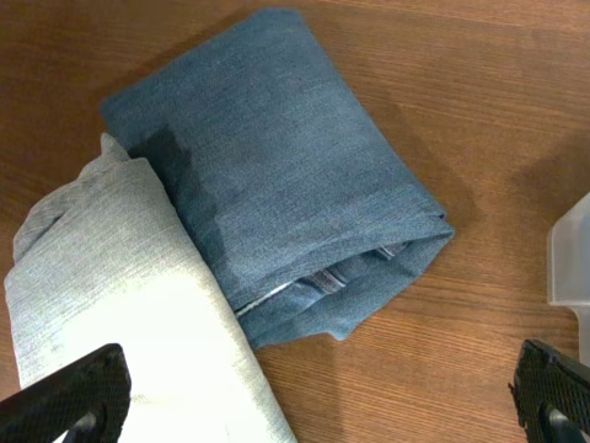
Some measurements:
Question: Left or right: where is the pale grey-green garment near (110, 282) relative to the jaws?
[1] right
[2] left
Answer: 2

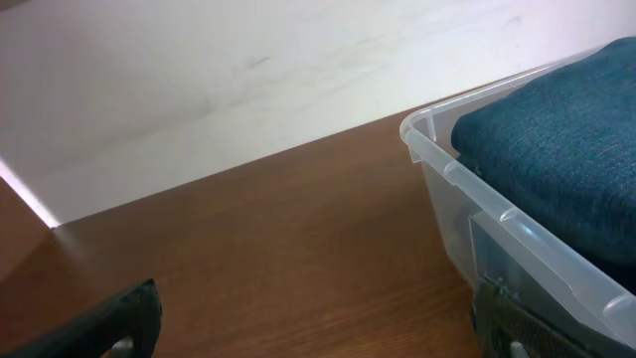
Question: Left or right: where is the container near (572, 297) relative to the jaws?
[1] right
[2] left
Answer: 1

